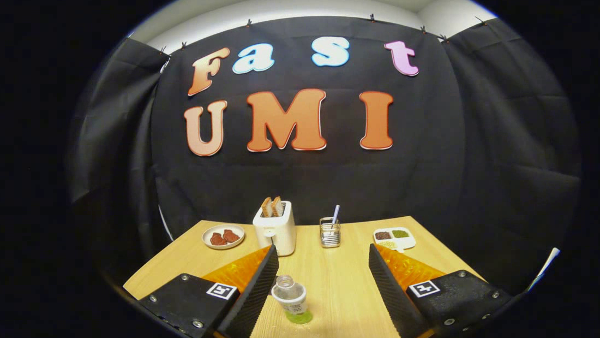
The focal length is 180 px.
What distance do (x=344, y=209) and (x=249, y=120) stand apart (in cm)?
64.2

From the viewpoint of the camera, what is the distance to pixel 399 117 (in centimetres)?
69.5

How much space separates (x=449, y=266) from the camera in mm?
312

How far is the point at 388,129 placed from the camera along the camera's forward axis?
27.82 inches

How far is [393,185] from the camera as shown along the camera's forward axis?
735 mm

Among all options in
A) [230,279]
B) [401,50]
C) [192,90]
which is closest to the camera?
[230,279]

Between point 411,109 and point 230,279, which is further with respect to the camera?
point 411,109

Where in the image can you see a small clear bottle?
[292,298]

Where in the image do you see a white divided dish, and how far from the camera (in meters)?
(394, 237), 0.551 meters

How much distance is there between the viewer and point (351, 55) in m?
0.681

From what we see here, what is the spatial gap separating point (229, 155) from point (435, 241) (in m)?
0.993

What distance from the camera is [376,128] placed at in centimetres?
71.1

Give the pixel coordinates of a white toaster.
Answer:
(275, 229)

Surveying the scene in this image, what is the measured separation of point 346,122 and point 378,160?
23.6 cm

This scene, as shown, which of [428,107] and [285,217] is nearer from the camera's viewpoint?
[285,217]

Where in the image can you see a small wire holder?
[330,232]

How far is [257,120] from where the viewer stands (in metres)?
0.770

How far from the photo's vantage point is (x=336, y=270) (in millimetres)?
441

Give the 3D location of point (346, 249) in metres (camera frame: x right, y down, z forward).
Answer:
(0.155, 0.321, 0.550)

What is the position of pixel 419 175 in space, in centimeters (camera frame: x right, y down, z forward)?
(56.0, 2.9, 71.2)

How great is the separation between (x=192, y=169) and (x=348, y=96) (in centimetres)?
92.1

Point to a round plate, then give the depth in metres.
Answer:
(223, 236), 0.660 metres

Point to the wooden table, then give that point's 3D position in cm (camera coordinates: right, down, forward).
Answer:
(341, 298), at (8.8, 36.4, 31.9)
